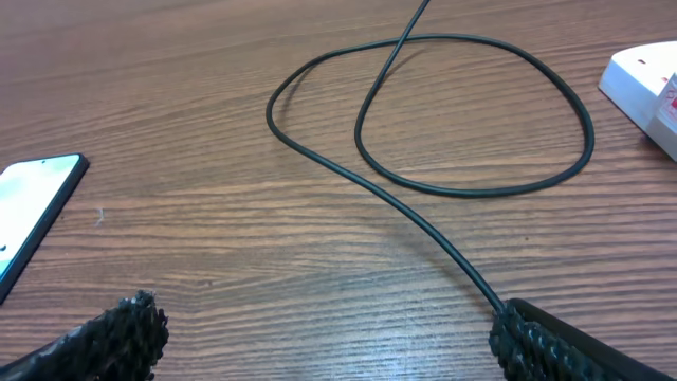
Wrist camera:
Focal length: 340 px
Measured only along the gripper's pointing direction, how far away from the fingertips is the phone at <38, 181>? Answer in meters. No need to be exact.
About 0.18 meters

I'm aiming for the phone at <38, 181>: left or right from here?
Left

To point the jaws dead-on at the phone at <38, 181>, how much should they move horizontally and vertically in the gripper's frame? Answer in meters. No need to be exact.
Left by 0.24 meters and down by 0.04 meters

